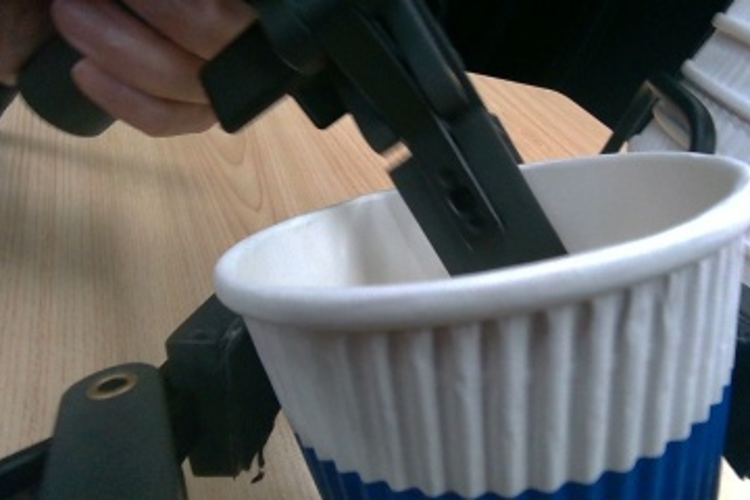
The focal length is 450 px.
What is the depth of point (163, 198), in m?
0.20
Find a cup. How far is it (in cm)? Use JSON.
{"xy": [492, 384], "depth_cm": 4.8}
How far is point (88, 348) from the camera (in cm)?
14.3
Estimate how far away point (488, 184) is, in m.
0.08
